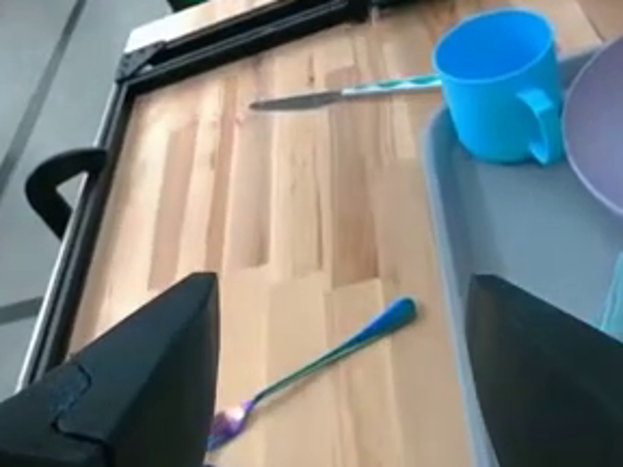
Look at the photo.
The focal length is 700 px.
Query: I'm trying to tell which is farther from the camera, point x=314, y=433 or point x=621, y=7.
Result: Point x=621, y=7.
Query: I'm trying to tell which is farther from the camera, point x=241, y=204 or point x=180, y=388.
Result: Point x=241, y=204.
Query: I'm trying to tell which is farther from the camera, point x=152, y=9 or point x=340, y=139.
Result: Point x=152, y=9.
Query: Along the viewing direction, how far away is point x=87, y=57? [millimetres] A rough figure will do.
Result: 3095 mm.
